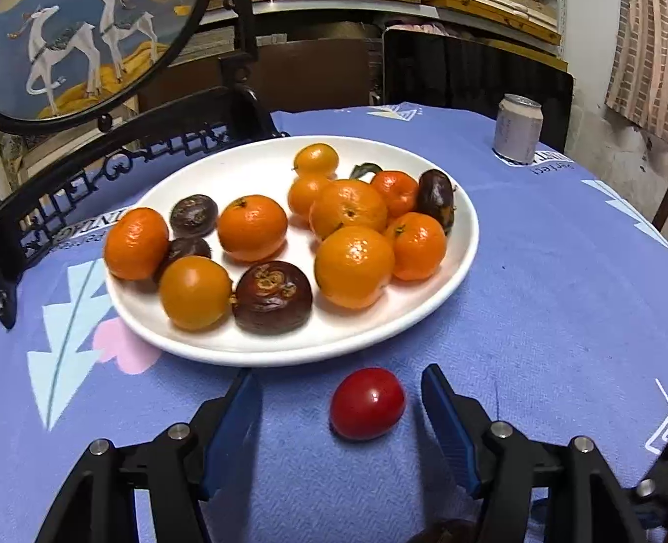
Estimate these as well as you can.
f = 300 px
Question: Depth-wise, the can at (518, 129) or the tablecloth at (569, 291): which comes first?
Answer: tablecloth

Question: Checking: how far is pixel (482, 255) from my camera right now, in metres? Leave out the unit.
Answer: 0.203

Question: What's the range from the camera to pixel (215, 160), in metres? Leave out the unit.
Answer: 0.266

Question: Give the depth of pixel (366, 448) relative to the camera. In metres, please. Leave out the unit.
Answer: 0.113

Question: Say whether pixel (339, 414) sits closer to the lens than pixel (561, 189) does. (yes/no)
Answer: yes

